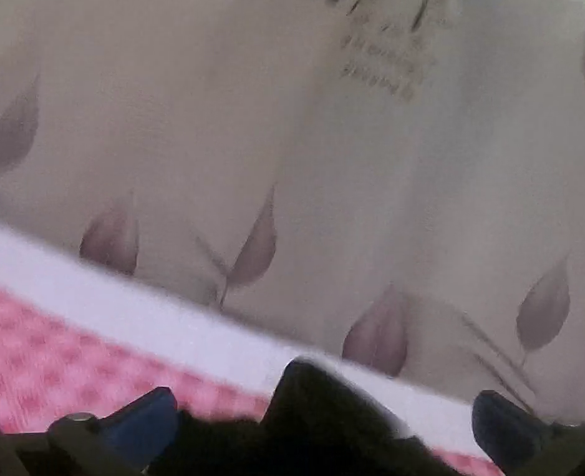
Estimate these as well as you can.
The real-world distance between the point at (310, 347) and the point at (262, 343) is approximately 4.4 centimetres.
The real-world distance between the point at (436, 336) and the point at (280, 145) is approximately 20.5 centimetres.
The real-world distance between the point at (535, 137) and the point at (311, 322) is approximately 23.8 centimetres.
The point at (280, 145) sits 34.6 centimetres from the camera.
The distance from the camera to the point at (436, 336) exceeds that to the point at (535, 137) by 5.0 centimetres.
The distance between the lens and the point at (472, 364) is 38.2 centimetres.
Measured from the camera, the point at (310, 347) is 38.0 centimetres away.
